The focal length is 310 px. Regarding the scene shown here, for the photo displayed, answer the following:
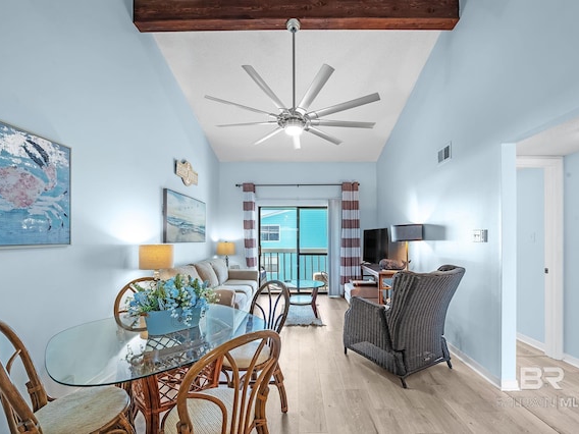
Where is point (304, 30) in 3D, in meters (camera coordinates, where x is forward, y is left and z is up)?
(3.48, -0.17, 2.12)

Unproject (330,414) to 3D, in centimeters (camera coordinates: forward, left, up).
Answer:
(219, -30, -141)

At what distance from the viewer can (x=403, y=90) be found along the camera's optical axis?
4544 mm

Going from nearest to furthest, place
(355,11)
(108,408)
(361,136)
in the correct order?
1. (108,408)
2. (355,11)
3. (361,136)

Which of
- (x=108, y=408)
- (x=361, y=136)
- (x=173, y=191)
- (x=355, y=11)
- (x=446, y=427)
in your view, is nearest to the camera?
(x=108, y=408)

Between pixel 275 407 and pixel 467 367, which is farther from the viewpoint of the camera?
pixel 467 367

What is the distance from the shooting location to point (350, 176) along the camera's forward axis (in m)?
6.56

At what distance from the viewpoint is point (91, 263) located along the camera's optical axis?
8.40ft

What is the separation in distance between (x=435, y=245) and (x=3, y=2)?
434 centimetres

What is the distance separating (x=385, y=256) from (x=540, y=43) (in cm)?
368

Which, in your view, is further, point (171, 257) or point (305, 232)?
point (305, 232)

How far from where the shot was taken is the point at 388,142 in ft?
18.8

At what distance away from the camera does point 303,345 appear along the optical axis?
3.53 m

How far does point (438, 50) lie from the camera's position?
12.2 ft

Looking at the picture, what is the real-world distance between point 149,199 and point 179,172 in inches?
36.5

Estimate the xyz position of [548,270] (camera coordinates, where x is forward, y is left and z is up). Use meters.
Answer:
(3.07, -2.63, -0.54)

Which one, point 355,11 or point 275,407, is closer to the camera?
point 275,407

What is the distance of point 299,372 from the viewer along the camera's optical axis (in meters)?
2.86

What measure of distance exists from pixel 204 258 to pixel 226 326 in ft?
12.8

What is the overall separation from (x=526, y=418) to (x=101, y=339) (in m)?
2.82

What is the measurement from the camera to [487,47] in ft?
9.04

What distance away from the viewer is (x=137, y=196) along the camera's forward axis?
3.31 m

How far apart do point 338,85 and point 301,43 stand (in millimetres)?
873
